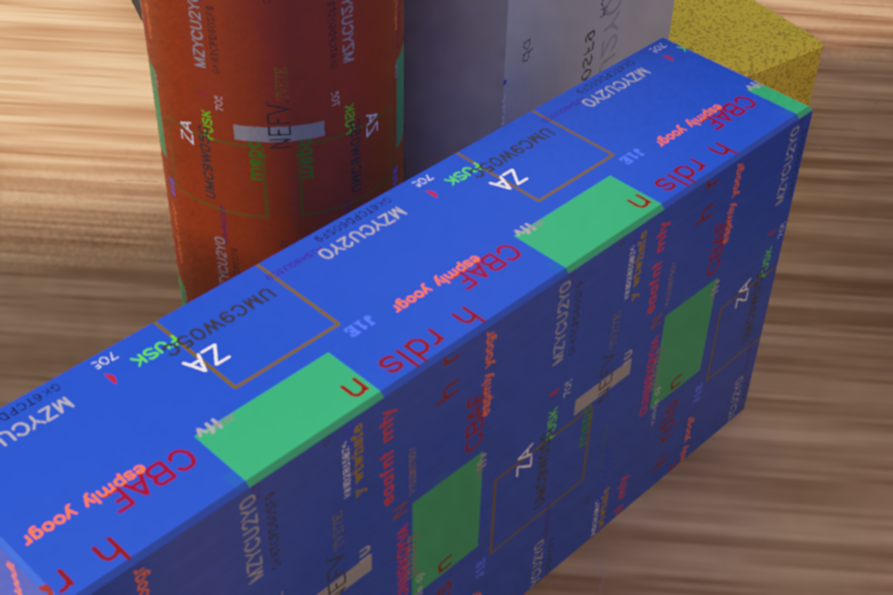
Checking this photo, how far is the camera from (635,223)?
23.9cm

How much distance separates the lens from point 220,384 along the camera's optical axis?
0.206m

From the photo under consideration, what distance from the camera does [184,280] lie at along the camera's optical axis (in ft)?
1.022

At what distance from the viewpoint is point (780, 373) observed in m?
0.334

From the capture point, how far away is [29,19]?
0.455m

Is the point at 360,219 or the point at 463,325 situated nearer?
the point at 463,325

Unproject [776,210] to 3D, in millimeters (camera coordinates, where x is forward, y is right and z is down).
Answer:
(280, 67, -18)

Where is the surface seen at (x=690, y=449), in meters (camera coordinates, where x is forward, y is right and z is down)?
(0.310, 0.055, 0.034)

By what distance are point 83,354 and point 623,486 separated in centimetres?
13.5

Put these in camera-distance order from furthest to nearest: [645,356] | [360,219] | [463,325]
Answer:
[645,356] → [360,219] → [463,325]

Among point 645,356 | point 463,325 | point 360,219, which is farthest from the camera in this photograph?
point 645,356

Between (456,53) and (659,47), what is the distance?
44mm

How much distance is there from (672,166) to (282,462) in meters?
0.098

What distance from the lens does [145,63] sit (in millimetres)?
435

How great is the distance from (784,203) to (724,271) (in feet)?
0.066

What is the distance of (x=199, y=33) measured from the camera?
10.17 inches

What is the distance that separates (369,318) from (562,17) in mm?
110

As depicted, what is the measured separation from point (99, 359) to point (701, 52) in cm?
22.8

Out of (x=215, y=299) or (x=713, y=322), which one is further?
(x=713, y=322)

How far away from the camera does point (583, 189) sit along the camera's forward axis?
24.6cm

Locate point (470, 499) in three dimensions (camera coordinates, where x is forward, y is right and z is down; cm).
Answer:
(24.3, 0.4, 3.6)

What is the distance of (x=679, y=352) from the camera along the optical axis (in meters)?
0.279
